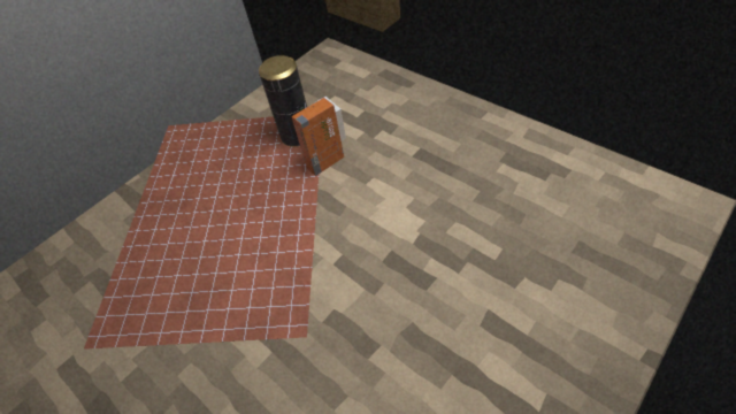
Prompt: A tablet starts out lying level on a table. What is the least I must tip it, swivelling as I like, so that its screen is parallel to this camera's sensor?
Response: 39°

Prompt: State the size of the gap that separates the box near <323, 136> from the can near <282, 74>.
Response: 0.041 meters

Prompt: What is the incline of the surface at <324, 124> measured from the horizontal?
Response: 90°

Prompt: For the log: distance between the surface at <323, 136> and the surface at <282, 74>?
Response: 0.099 meters

